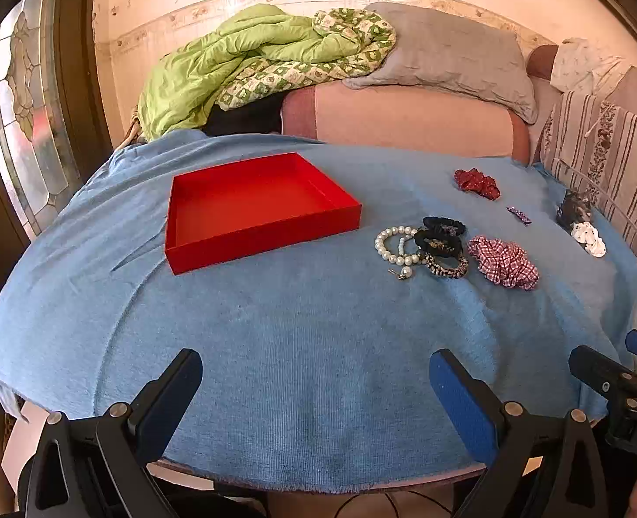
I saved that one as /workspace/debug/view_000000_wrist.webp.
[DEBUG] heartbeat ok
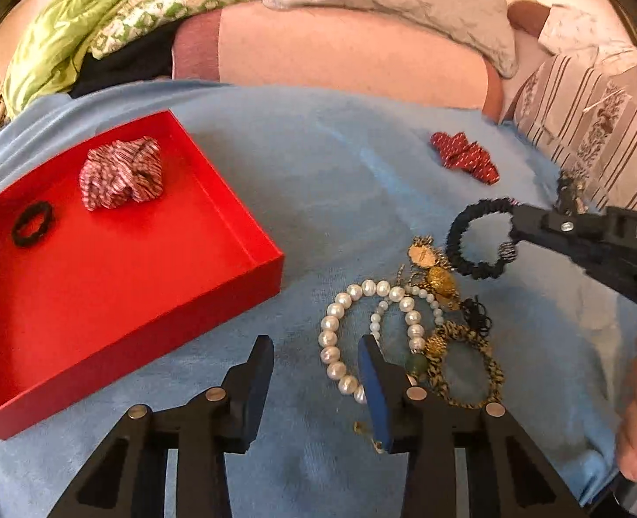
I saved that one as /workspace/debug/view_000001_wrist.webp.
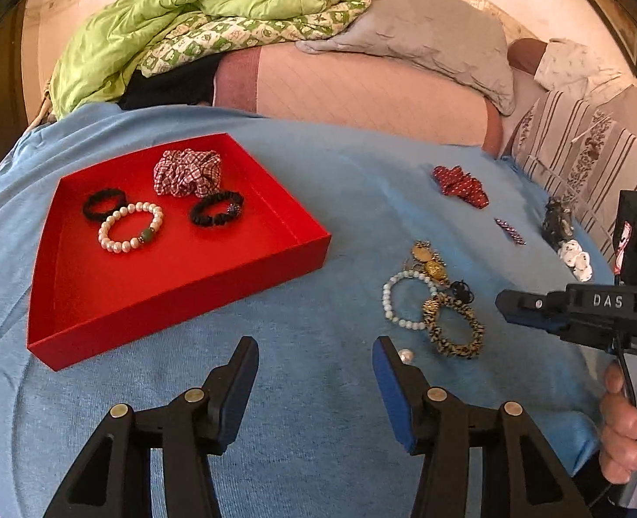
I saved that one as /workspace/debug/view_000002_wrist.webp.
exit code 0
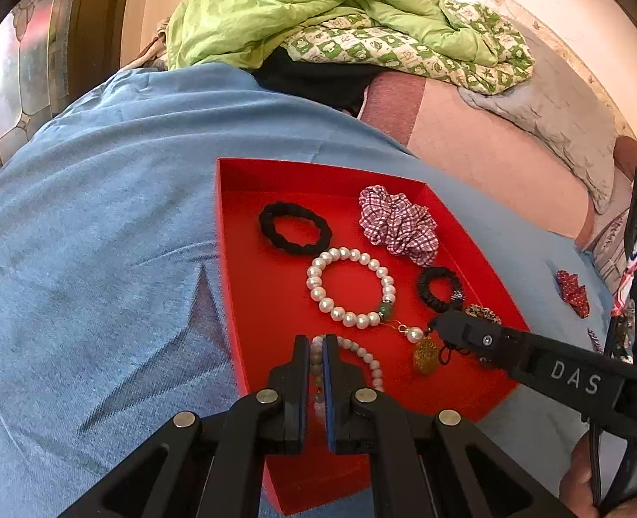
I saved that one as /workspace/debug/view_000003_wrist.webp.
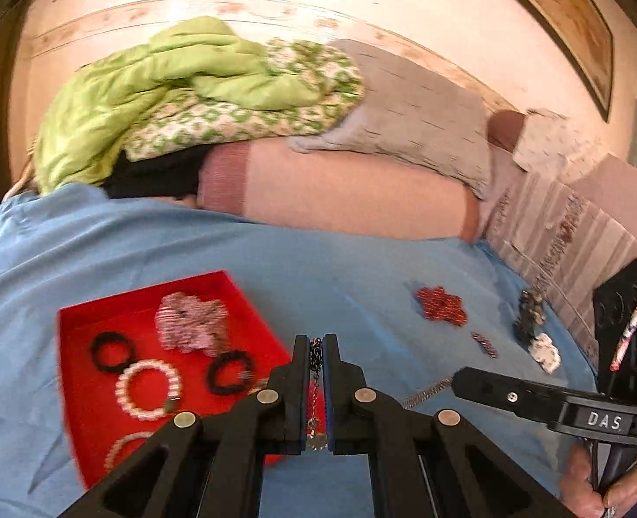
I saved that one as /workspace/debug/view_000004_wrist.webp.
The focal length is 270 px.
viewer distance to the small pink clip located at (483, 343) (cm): 38.5
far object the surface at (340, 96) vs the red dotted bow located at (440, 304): surface at (340, 96)
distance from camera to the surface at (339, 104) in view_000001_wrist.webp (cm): 36.7
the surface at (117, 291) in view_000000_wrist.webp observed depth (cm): 24.6
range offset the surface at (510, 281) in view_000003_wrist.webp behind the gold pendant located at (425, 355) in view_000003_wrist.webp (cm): 12.5
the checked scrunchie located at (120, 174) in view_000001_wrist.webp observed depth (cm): 15.2
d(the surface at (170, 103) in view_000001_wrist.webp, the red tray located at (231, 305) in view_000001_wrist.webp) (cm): 36.3
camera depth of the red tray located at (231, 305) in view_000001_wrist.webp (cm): 12.9
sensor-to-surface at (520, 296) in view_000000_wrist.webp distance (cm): 24.1
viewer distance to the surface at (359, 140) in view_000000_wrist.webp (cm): 69.4
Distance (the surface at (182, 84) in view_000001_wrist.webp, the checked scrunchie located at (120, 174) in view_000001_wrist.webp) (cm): 33.2
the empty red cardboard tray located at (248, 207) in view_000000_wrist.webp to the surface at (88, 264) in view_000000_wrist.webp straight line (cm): 26.0
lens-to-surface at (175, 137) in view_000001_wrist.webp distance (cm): 22.7
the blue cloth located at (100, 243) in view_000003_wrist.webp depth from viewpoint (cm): 14.9
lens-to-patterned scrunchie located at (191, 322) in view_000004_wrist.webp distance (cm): 25.7
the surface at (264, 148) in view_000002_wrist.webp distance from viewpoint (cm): 37.7
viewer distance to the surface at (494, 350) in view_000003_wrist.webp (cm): 10.3
